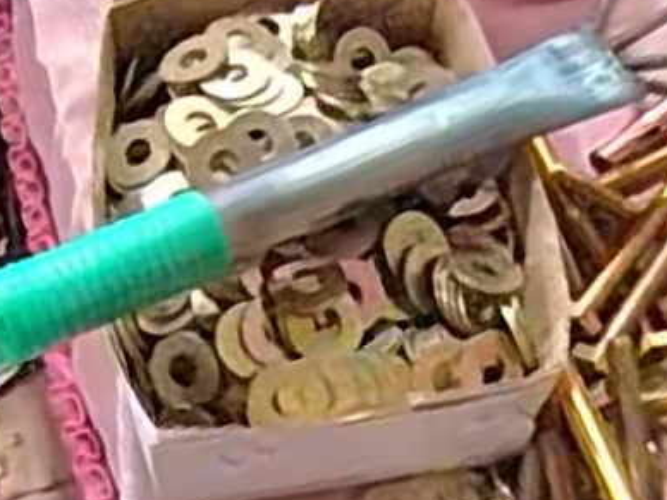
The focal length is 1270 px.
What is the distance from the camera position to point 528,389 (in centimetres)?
38.9

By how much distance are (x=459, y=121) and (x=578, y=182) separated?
3.52 inches

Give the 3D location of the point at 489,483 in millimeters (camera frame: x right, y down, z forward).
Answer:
(53, 80, 439)

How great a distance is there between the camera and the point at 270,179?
0.38m

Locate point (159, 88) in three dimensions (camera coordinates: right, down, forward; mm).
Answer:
(-61, -57, 441)

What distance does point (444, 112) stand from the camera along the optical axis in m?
0.41

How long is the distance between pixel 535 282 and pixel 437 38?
0.11m

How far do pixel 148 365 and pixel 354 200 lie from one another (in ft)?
0.28

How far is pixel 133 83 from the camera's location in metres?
0.44

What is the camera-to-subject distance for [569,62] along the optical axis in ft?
1.44

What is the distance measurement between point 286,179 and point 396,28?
0.12 meters

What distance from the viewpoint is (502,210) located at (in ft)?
1.44

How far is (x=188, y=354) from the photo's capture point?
0.40 m

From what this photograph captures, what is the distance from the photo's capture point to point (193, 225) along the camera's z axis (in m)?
0.37

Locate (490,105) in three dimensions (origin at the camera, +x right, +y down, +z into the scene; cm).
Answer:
(5.1, -4.7, 41.8)

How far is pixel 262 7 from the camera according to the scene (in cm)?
46.1

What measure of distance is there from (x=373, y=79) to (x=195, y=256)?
125 mm
